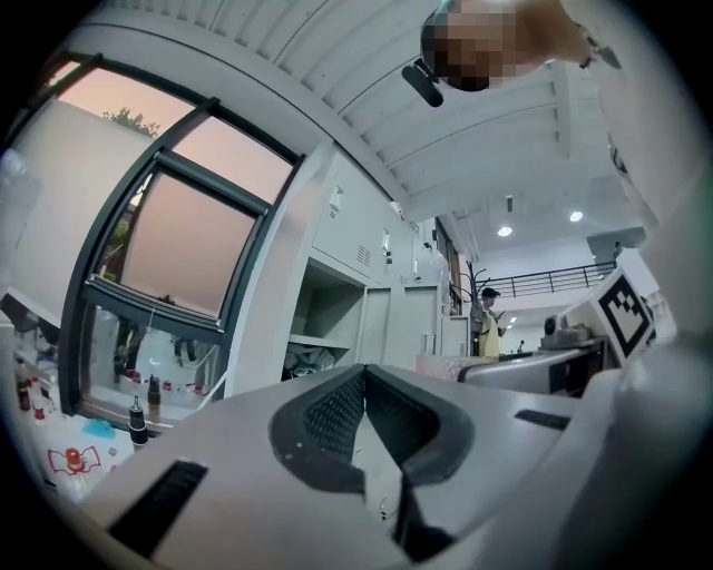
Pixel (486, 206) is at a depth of 381.9 centimeters.
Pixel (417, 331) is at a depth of 45.9 centimeters.
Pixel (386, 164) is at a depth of 154.8 centimeters.
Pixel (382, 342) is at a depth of 49.8 centimeters.
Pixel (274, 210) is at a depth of 104.0 centimeters.
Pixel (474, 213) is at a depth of 416.7 centimeters.
